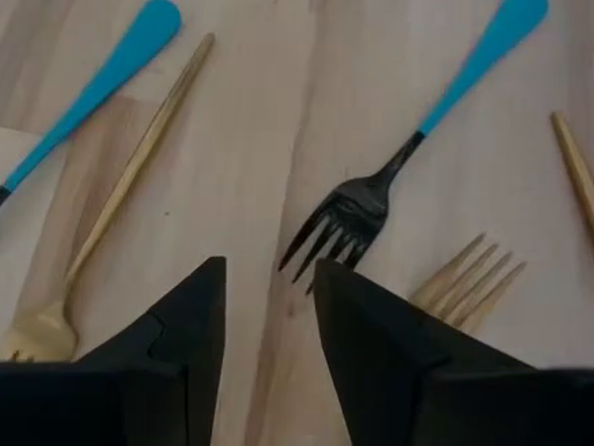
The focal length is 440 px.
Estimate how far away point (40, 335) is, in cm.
16.2
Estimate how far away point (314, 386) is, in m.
0.165
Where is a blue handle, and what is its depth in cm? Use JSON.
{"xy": [522, 11], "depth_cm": 22.1}
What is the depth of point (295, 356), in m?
0.167
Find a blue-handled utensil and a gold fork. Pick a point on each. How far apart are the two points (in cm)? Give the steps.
Blue-handled utensil: at (350, 212), depth ≈ 18.4 cm
Gold fork: at (456, 298), depth ≈ 17.8 cm
Offset across the image ≈ 5.4 cm
Depth offset = 18.4 - 17.8 = 0.6 cm
Total distance = √(offset across the image² + depth offset²) = √(5.4² + 0.6²) = 5.4 cm
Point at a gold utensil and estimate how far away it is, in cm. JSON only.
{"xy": [41, 335], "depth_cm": 16.2}
